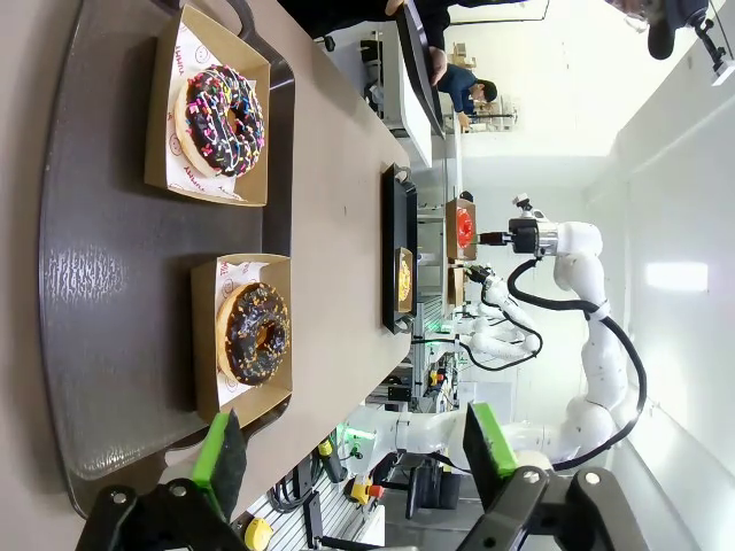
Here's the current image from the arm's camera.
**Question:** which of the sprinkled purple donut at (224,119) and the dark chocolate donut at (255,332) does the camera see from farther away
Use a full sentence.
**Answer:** Given the sprinkled purple donut at (224,119) and the dark chocolate donut at (255,332), the farther one from the lens is the dark chocolate donut.

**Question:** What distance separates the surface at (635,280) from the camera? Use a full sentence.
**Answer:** The estimated depth of the surface at (635,280) from the camera is 3306 millimetres.

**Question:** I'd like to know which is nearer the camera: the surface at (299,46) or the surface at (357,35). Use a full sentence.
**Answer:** Looking at the surface at (299,46) and the surface at (357,35), the camera sits closer to the surface at (299,46).

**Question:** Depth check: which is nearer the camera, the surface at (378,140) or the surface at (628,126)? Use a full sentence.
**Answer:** Comparing the surface at (378,140) with the surface at (628,126), the nearer to the camera is the surface at (378,140).

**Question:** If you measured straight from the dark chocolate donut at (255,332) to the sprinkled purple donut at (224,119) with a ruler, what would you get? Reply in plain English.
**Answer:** Straight-line distance, the dark chocolate donut at (255,332) to the sprinkled purple donut at (224,119): 179 millimetres.

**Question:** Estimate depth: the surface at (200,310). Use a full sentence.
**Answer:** The distance from the camera to the surface at (200,310) is 306 millimetres.

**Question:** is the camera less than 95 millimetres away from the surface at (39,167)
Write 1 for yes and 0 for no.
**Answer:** 0

